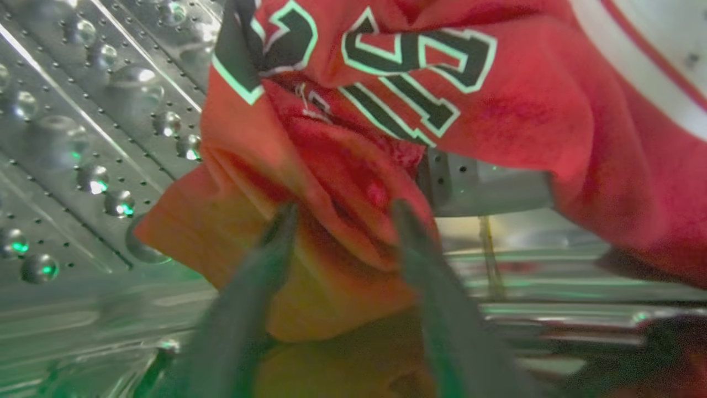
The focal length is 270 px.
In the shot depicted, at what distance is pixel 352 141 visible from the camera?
126 mm

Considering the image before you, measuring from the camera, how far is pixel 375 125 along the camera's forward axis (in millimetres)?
138

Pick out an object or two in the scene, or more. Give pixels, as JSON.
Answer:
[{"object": "perforated steel drum", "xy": [83, 110]}, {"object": "red jersey", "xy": [525, 110]}]
